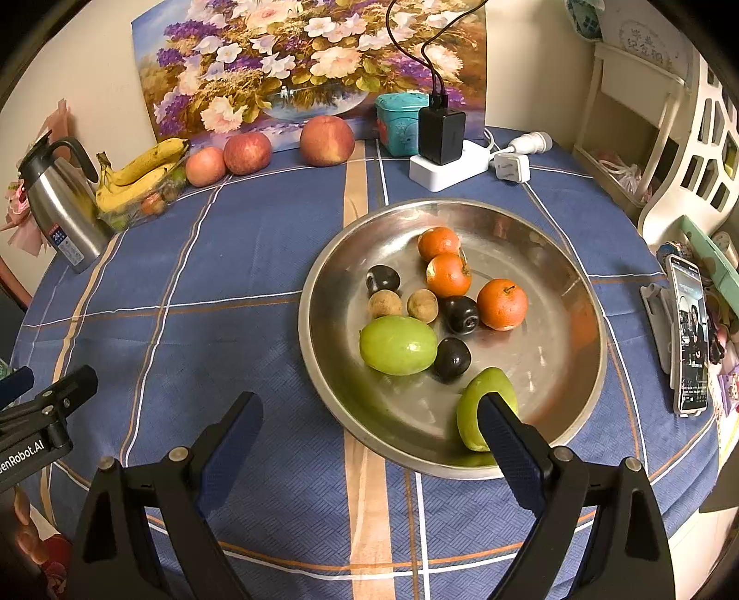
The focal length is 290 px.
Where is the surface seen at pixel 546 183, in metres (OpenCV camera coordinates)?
(0.257, -0.192, 0.317)

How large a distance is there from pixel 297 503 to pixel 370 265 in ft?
0.636

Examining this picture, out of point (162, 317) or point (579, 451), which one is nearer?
point (579, 451)

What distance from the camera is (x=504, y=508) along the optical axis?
136mm

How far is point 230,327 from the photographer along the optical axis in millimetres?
225

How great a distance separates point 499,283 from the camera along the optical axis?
0.628 feet

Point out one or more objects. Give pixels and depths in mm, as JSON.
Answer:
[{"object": "metal plate", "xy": [573, 296], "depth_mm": 193}]

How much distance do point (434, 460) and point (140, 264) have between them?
16.00 inches

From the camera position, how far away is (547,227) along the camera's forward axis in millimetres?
263

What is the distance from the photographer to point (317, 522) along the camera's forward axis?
14.2 centimetres

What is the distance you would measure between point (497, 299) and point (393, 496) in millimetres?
149

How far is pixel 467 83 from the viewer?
0.316 metres

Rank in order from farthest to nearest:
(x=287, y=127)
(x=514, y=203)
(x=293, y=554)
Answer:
1. (x=287, y=127)
2. (x=514, y=203)
3. (x=293, y=554)

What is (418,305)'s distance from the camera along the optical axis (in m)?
0.201

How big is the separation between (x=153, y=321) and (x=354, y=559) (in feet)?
0.928

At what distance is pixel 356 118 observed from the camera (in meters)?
0.371

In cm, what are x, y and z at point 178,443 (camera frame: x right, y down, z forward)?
(-14.9, 10.0, 17.1)

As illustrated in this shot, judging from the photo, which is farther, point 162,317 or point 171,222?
point 171,222
